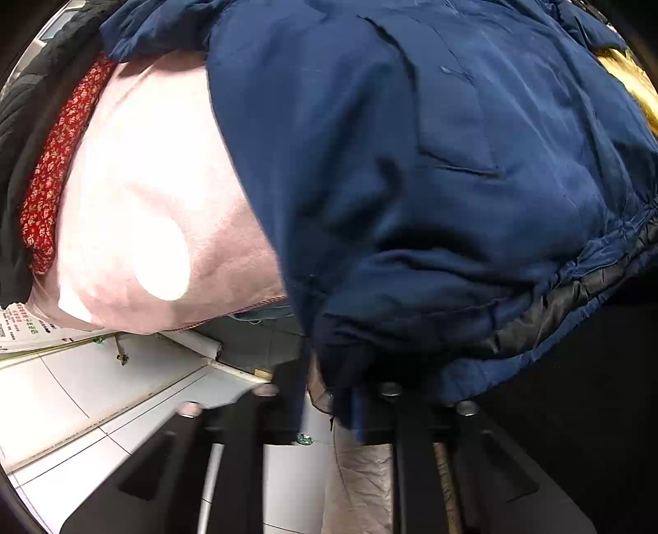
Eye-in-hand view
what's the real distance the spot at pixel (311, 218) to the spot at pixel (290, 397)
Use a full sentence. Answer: The vector from the spot at pixel (311, 218) to the spot at pixel (290, 397) has a length of 56 mm.
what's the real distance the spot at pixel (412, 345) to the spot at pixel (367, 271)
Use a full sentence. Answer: The vector from the spot at pixel (412, 345) to the spot at pixel (367, 271) has a length of 32 mm.
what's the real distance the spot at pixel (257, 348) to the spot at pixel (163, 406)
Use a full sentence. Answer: The vector from the spot at pixel (257, 348) to the spot at pixel (163, 406) has a length of 351 mm.
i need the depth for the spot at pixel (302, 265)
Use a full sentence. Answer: From the lens, the spot at pixel (302, 265) is about 80 mm away.
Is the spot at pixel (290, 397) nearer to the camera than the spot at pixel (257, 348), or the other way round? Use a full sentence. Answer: Looking at the spot at pixel (257, 348) and the spot at pixel (290, 397), the camera sits closer to the spot at pixel (290, 397).
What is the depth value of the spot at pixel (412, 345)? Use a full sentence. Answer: The camera is separated from the spot at pixel (412, 345) by 85 mm.
